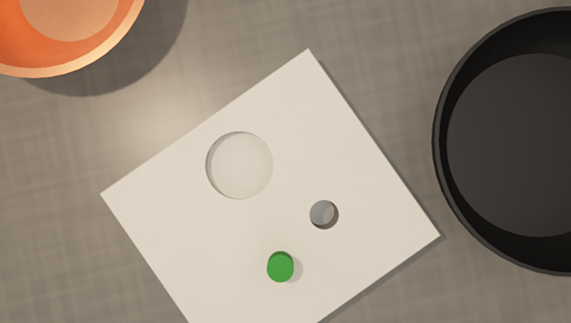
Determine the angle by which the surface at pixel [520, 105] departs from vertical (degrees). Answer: 90 degrees.
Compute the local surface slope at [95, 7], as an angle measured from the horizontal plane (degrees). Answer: 0 degrees.
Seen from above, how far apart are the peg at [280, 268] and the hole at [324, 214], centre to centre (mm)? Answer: 28 mm.
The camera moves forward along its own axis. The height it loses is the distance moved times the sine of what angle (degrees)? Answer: 88 degrees.
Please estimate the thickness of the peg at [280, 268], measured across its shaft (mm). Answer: 11 mm.
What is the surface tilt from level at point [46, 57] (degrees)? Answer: 62 degrees.
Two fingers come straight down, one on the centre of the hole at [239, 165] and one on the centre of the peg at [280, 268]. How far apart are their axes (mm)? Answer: 46 mm.
